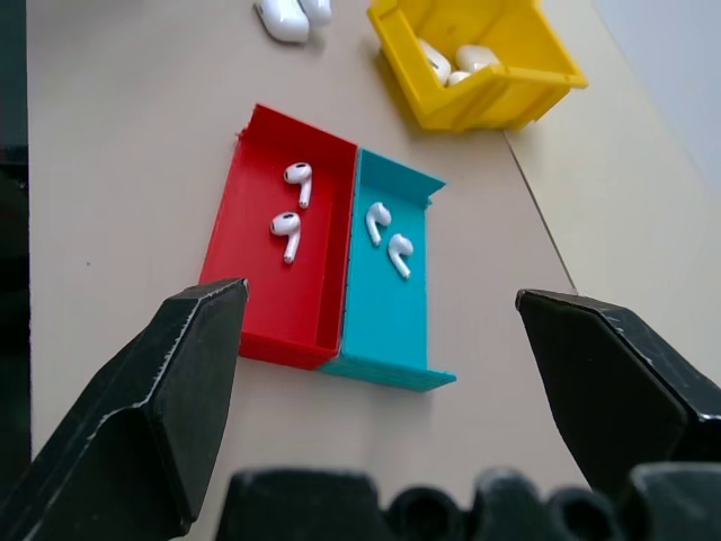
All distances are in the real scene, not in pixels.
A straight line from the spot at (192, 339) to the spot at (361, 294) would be 21.8 centimeters long.
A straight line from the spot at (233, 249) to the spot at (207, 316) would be 19.0 centimeters long.
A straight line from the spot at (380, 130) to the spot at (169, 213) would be 18.9 centimeters long.
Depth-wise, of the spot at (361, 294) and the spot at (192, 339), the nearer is the spot at (192, 339).
